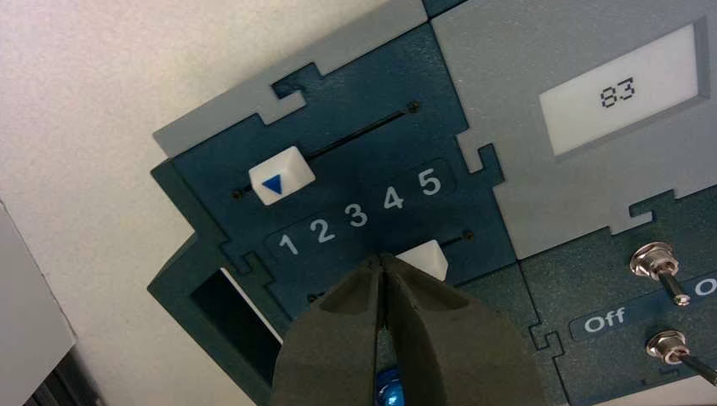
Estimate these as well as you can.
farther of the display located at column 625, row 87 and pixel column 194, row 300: Pixel column 194, row 300
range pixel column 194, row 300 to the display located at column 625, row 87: 18 cm
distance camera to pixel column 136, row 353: 29 cm
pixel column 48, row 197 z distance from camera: 23 cm
